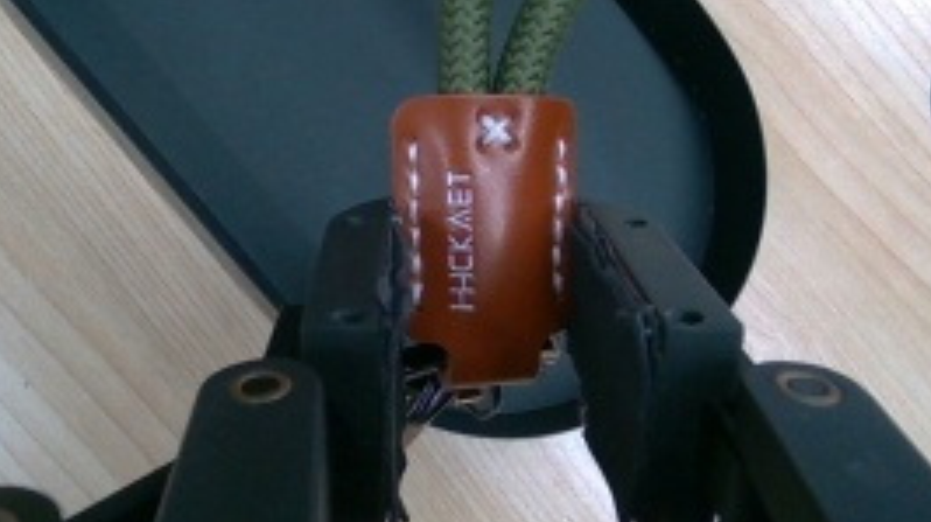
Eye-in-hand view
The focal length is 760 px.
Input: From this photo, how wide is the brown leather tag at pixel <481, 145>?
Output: 0.020 meters
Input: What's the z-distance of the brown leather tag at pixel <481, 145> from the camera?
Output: 0.094 meters
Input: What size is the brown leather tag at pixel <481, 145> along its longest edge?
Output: 0.036 meters
